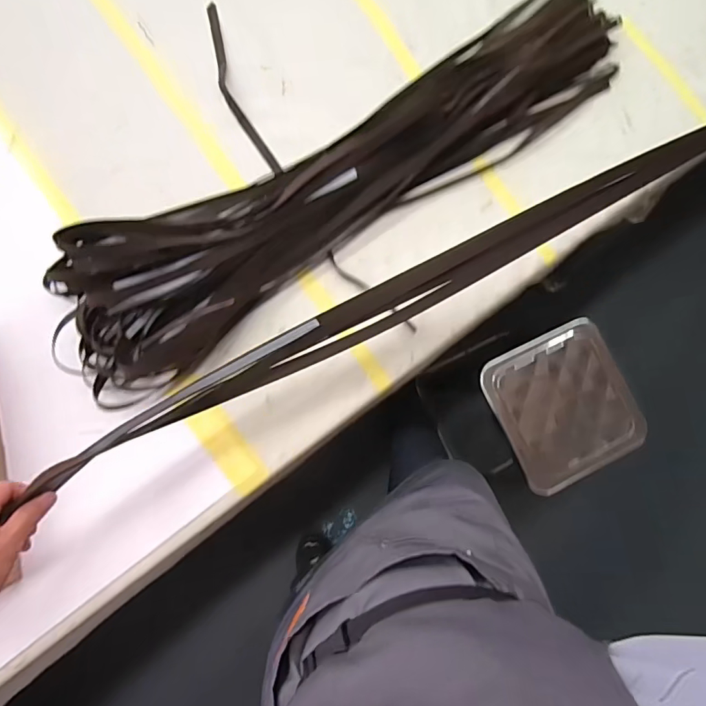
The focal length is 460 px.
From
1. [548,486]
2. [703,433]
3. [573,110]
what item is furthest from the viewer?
[703,433]

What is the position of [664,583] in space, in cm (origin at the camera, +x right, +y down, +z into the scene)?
(86.6, 63.6, 121.6)

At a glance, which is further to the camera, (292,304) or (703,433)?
(703,433)

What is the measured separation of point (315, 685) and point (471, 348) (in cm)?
118.6

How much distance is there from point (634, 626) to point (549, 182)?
1.253m

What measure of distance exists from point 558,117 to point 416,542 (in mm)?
710

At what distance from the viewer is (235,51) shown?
73.5 cm

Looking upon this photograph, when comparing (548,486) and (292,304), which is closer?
(292,304)

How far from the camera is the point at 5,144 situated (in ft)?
2.295

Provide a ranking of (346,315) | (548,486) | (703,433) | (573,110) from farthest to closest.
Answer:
(703,433), (548,486), (573,110), (346,315)

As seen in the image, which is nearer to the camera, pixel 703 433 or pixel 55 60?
pixel 55 60

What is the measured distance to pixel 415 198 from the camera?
71.4 cm

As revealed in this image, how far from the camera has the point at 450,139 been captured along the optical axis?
27.83 inches

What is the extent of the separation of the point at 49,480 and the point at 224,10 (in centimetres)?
72.2

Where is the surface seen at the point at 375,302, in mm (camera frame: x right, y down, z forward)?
(29, -58, 529)

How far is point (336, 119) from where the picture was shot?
2.410 ft

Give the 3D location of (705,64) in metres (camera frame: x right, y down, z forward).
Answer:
(0.650, -0.529, 0.795)

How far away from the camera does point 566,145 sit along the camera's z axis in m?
0.747

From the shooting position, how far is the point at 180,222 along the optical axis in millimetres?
682

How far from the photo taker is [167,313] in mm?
647

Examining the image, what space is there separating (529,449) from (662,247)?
0.839 meters

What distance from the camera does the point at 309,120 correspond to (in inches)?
28.82

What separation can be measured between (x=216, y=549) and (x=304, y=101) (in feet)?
3.918
